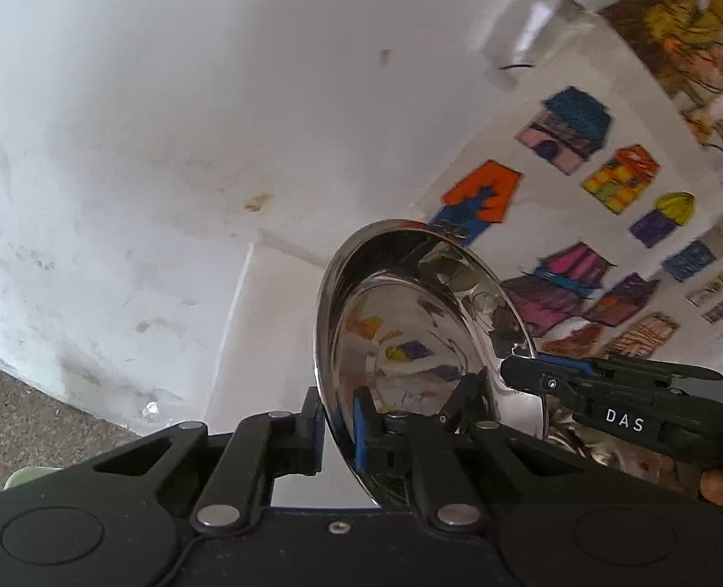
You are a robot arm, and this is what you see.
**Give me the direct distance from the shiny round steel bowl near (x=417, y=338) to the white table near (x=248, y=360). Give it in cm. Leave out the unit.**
9.4

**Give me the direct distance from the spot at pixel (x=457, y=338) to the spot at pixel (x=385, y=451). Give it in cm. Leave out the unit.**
13.1

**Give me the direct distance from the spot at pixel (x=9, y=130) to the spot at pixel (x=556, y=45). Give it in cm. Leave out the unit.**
35.8

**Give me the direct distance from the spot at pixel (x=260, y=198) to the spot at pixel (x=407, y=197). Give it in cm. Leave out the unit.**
9.2

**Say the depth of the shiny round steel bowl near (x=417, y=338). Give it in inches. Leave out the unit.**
8.0

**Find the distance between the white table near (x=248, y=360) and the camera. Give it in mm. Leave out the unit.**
221

